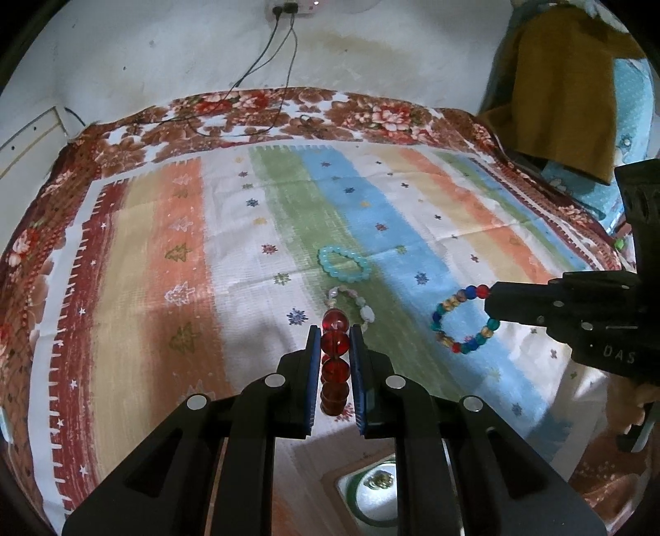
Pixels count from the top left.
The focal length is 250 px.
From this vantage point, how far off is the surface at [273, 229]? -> Around 37.5 centimeters.
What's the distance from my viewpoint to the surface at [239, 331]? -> Around 25.7 centimeters.
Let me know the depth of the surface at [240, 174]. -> Around 46.7 centimeters.
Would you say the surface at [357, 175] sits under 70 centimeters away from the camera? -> Yes.
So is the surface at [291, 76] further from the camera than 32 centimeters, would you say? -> Yes.
